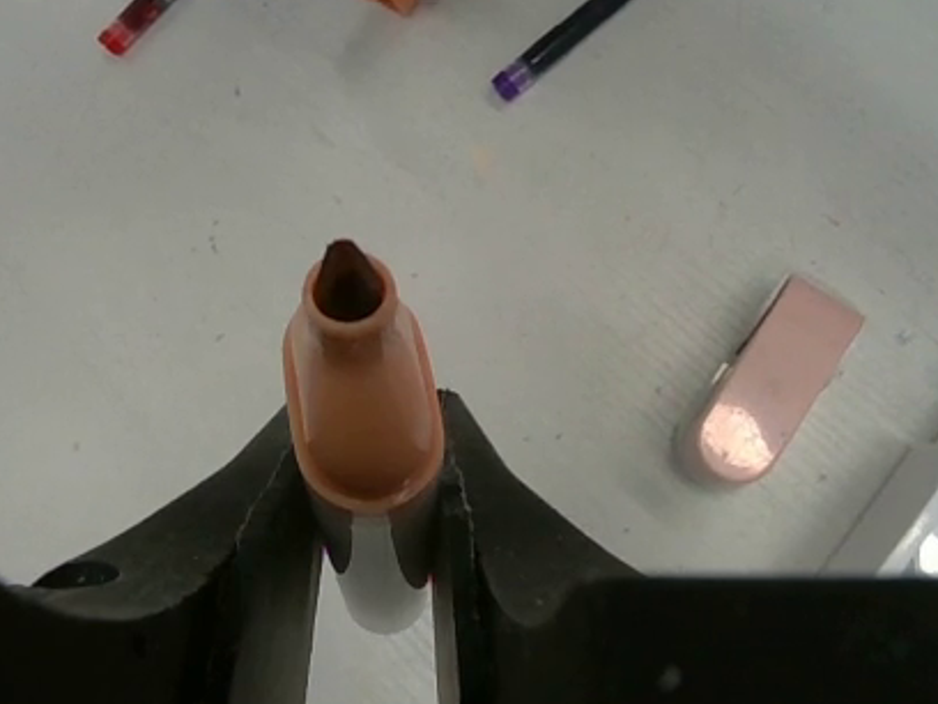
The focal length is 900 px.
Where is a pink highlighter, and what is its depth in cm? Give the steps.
Location: (769, 387)
Endpoints: (704, 479), (832, 297)
Apparent size = √((832 − 704)² + (479 − 297)²) = 223 px
Real size ≈ 6.2 cm
Depth = focal length × real size / apparent size = 900 × 6.2 / 223 = 25.0 cm
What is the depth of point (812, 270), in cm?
27.5
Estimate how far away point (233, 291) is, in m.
0.316
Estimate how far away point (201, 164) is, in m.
0.326
